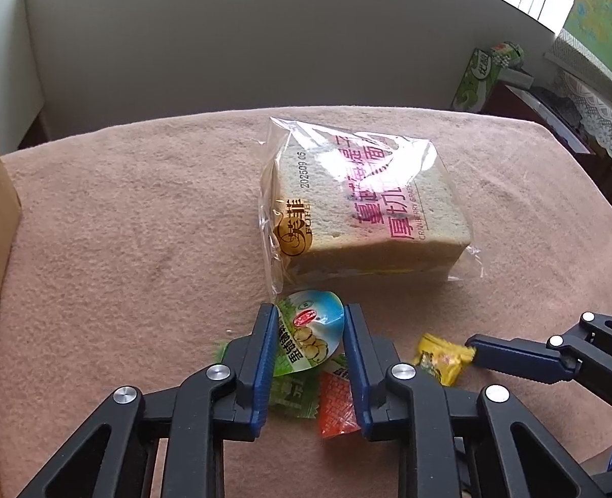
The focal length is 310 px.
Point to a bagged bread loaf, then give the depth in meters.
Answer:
(362, 210), 0.142 meters

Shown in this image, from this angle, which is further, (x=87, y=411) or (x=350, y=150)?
(x=350, y=150)

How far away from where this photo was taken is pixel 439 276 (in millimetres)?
170

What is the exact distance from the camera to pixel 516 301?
0.167 m

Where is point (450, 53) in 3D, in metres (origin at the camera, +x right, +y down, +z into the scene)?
(0.404, -0.540, 0.681)

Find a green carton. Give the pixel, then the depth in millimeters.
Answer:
(487, 75), 673 millimeters

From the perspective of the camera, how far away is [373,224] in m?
0.140

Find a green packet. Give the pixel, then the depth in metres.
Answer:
(294, 396), 0.120 metres

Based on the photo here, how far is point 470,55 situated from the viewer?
69.1 cm

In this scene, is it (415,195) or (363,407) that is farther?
(415,195)

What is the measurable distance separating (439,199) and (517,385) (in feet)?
0.381

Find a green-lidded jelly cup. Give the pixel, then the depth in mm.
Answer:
(312, 334), 119 mm

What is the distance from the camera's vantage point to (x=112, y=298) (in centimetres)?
13.3

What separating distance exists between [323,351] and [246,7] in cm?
64.1

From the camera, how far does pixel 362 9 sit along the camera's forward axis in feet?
1.767

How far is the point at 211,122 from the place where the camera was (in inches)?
8.86

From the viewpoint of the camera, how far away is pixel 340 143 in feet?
0.539

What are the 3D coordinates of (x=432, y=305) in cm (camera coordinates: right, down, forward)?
(6.9, 3.1, 15.9)

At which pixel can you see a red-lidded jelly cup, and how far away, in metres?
(337,411), 0.111 metres

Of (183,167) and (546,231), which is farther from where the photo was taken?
(546,231)

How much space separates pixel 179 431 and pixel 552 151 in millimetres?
482

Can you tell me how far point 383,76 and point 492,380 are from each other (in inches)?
30.45
